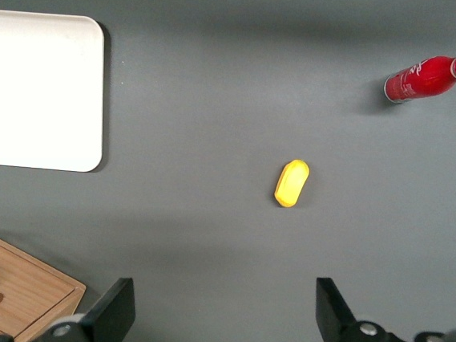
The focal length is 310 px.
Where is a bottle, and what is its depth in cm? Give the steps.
Location: (433, 76)
Endpoints: (429, 59), (441, 93)
Size in the image = sqrt((441 - 429)**2 + (93 - 59)**2) = 36 px
Physical size ~ 4.8 cm
Depth = focal length * physical size / size in the image = 310 * 4.8 / 36 = 41.3 cm
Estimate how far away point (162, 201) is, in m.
0.558
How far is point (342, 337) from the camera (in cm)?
9.3
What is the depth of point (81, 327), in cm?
10.1
